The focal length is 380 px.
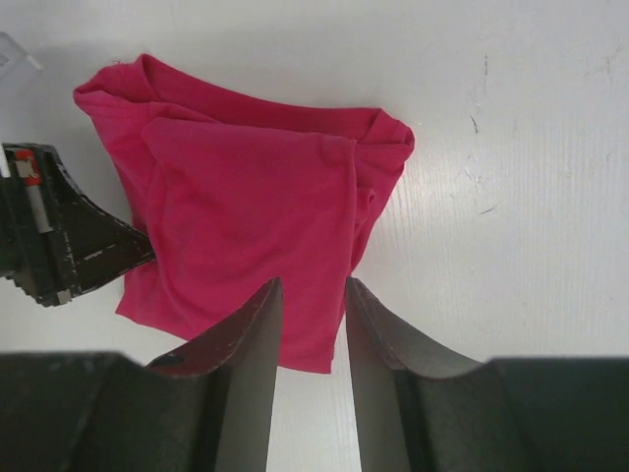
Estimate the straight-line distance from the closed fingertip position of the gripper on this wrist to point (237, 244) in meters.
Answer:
0.151

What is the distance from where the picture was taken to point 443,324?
1.104 feet

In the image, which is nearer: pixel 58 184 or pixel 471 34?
pixel 58 184

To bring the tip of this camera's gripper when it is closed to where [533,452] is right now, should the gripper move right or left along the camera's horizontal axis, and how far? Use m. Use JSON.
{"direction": "right", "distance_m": 0.018}

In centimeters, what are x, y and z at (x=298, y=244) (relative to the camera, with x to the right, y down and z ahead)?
(-1.3, 0.2, 28.5)

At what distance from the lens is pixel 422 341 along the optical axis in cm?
8.7

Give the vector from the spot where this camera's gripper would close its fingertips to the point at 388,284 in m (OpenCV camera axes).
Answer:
(0.064, 0.020, 0.181)

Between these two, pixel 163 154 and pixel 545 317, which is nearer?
pixel 163 154

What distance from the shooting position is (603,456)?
0.094 ft

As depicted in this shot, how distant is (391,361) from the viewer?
73mm

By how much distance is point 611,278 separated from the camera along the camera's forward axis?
320mm

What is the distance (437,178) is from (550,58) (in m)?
0.117

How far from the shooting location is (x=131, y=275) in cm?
32.3

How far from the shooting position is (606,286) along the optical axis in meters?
0.323

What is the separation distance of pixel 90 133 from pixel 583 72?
385mm

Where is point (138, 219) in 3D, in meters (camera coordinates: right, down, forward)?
(-0.149, -0.018, 0.321)

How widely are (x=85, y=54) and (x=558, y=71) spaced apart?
0.361 meters

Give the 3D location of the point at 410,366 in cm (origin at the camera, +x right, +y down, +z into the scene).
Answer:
(1.7, 2.2, 6.9)

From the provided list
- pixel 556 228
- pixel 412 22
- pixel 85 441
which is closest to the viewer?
pixel 85 441

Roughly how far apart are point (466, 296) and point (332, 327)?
4.76 inches

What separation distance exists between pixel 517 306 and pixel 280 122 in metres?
0.253

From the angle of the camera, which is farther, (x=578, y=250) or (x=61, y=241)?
(x=578, y=250)

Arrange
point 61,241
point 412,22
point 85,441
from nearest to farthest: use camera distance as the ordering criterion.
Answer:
point 85,441 → point 61,241 → point 412,22

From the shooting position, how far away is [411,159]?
304mm

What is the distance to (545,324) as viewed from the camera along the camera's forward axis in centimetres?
33.3

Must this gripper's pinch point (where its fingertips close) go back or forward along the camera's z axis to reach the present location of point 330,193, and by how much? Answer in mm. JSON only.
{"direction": "forward", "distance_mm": 125}
